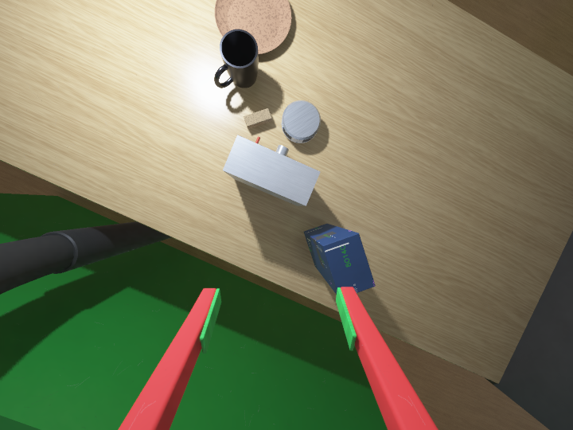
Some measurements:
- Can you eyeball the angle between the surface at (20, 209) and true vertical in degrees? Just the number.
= 0
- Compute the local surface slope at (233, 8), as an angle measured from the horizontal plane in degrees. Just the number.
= 1
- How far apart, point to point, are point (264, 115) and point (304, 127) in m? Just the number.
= 0.091
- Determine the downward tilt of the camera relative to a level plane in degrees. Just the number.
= 85
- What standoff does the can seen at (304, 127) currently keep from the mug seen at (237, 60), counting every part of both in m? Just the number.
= 0.090
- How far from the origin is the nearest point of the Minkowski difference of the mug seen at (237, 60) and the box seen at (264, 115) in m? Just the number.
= 0.060
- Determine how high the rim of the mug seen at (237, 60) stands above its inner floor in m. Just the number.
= 0.080
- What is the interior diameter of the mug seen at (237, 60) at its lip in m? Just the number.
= 0.064
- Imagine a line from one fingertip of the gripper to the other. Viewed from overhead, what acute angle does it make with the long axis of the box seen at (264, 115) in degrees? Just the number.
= 20
